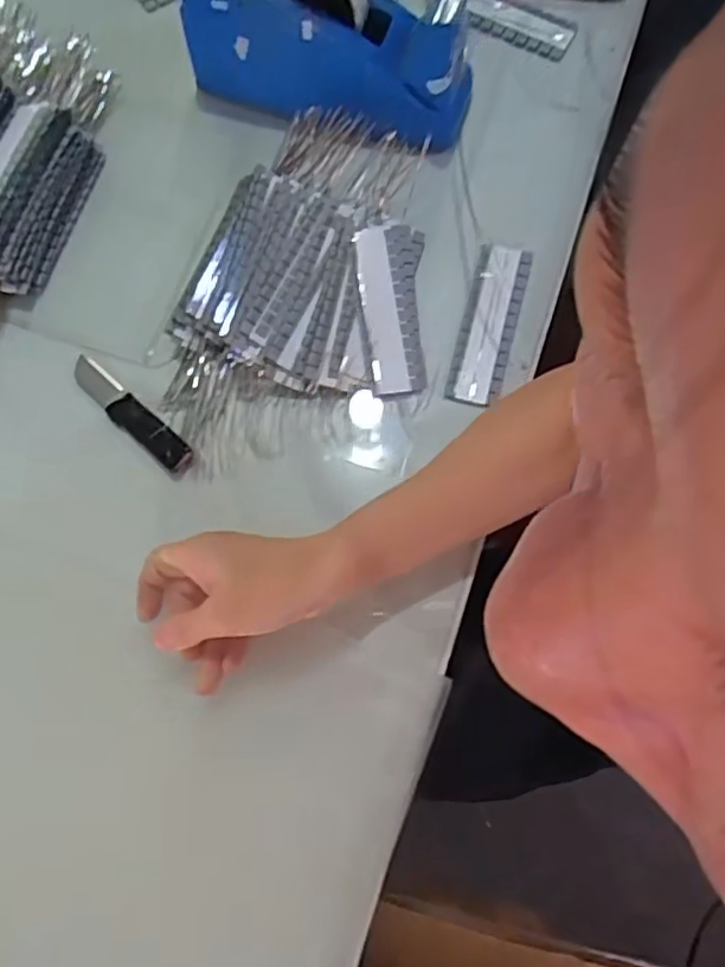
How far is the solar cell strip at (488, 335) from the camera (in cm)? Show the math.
Opposite edges: (506, 246), (468, 405)
Real size parallel to the image plane: about 12.0 cm
Size in the image = sqrt((506 - 468)^2 + (405 - 246)^2) = 163 px
Focal length: about 740 px
Distance = focal length * real size / size in the image = 740 * 12.0 / 163 = 54.5 cm
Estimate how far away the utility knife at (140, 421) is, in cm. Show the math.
Opposite edges: (75, 365), (188, 466)
Real size parallel to the image plane: about 10.9 cm
Size in the image = sqrt((188 - 75)^2 + (466 - 365)^2) = 152 px
Distance = focal length * real size / size in the image = 740 * 10.9 / 152 = 53.1 cm
